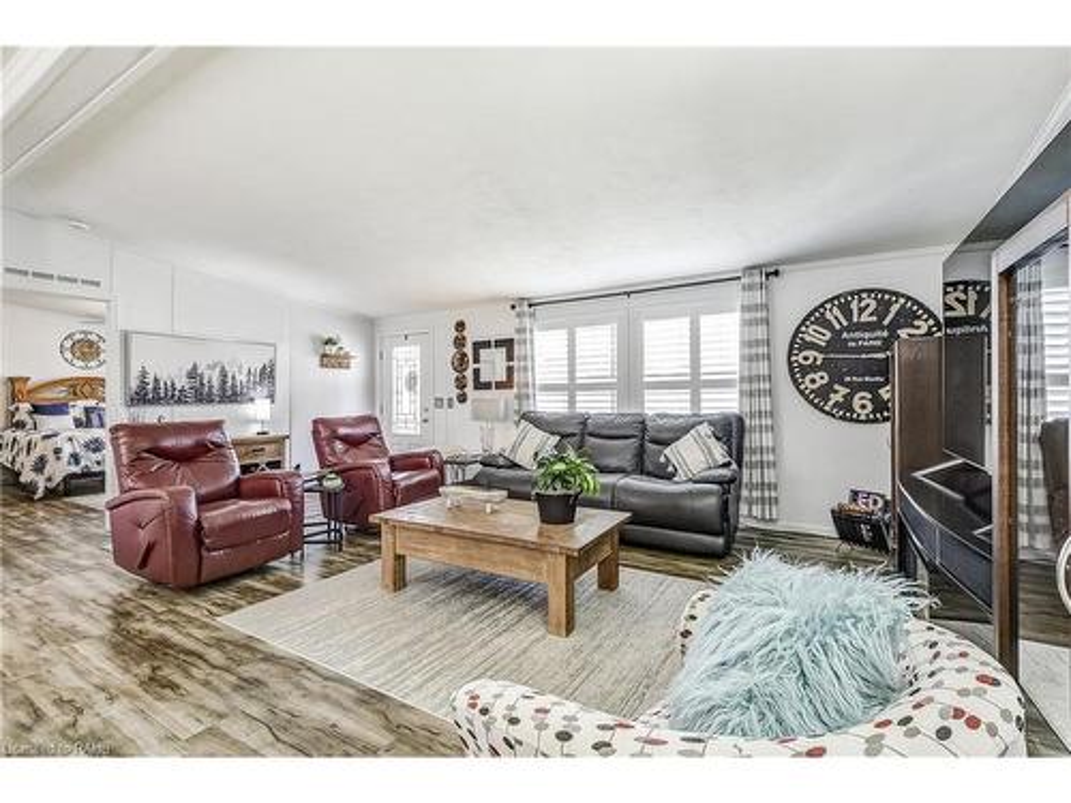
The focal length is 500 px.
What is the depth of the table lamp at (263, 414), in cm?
537.3
